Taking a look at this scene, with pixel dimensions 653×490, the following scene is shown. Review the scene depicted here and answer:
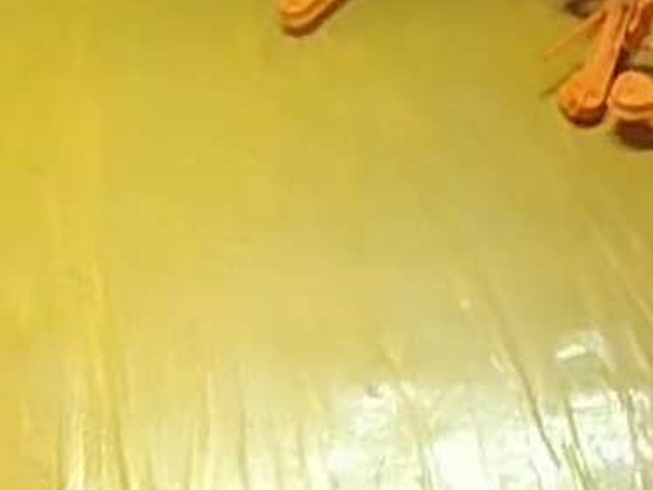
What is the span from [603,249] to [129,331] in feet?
0.621

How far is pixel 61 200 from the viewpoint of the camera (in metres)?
0.477

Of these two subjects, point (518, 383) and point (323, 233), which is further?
point (323, 233)

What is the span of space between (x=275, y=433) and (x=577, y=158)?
0.176m

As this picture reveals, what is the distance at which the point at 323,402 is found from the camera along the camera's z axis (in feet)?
1.349

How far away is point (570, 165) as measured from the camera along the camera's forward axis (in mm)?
474

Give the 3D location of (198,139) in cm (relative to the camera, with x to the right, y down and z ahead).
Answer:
(-5.6, -4.6, 49.2)

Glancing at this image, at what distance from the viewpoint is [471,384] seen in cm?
41.3

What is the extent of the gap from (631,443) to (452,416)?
0.062 metres

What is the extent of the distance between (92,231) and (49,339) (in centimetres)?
5.3

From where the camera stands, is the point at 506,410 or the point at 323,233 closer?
the point at 506,410

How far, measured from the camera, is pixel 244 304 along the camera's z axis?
439 millimetres

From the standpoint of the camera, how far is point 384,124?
19.45 inches

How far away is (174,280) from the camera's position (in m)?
0.448

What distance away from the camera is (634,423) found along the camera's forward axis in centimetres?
39.7

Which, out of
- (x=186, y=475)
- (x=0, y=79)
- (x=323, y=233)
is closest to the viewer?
(x=186, y=475)

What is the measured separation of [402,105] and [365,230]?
7.2 centimetres

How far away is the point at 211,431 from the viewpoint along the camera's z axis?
0.408 metres

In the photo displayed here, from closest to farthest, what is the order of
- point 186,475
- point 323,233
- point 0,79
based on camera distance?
point 186,475 < point 323,233 < point 0,79

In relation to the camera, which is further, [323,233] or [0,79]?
[0,79]

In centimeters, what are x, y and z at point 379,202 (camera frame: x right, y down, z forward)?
(2.2, -1.8, 46.8)

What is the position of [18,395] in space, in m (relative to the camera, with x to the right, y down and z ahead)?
(-0.115, 0.056, 0.421)

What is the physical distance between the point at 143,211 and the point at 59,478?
4.74 inches
